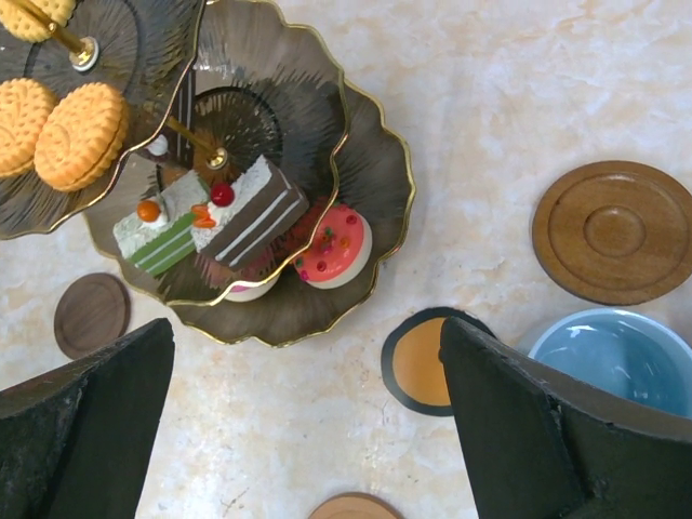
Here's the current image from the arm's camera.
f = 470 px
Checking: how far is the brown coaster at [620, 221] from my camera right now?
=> About 13.4 in.
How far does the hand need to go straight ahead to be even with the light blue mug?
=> About 3.1 in.
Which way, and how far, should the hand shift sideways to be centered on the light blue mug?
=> Right by 8.0 in.
